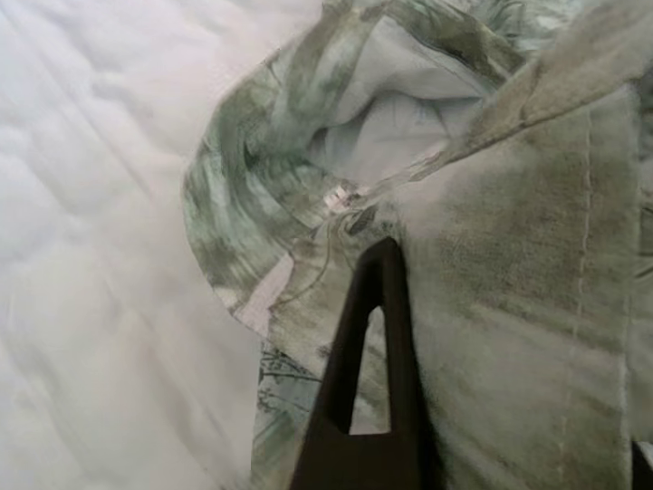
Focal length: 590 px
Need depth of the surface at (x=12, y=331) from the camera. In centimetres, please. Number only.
33.6
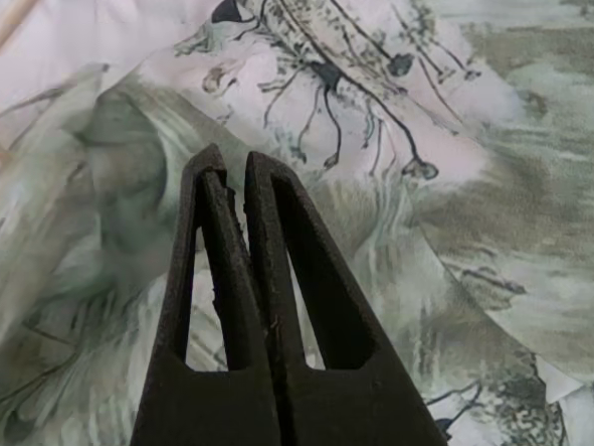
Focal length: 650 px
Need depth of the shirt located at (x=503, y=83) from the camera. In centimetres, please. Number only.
19.7
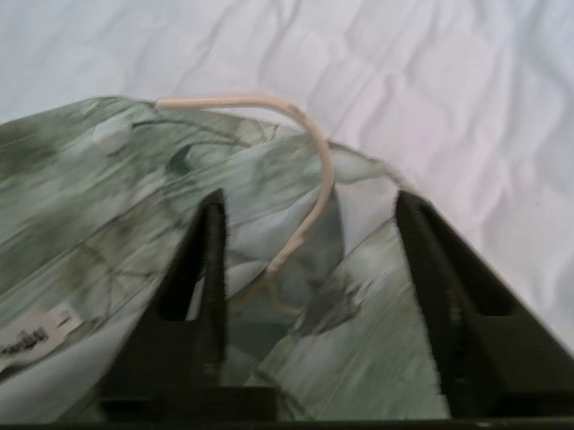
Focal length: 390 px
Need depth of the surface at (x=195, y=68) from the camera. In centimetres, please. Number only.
38.9
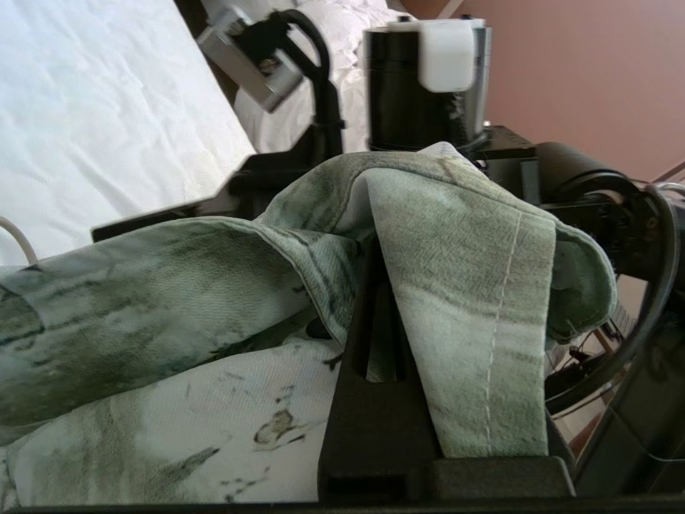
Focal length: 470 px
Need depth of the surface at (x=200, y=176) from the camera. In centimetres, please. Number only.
64.9
